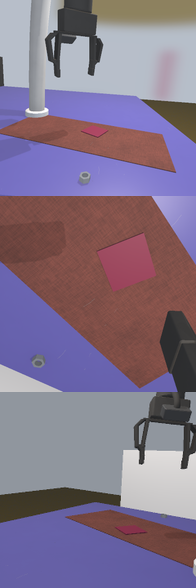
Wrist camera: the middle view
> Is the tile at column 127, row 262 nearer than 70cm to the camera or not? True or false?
true
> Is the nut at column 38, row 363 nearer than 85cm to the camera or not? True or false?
true
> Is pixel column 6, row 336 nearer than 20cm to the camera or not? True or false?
false
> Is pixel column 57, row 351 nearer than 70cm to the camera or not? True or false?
true
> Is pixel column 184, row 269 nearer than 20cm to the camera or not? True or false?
false
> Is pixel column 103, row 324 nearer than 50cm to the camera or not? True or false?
true
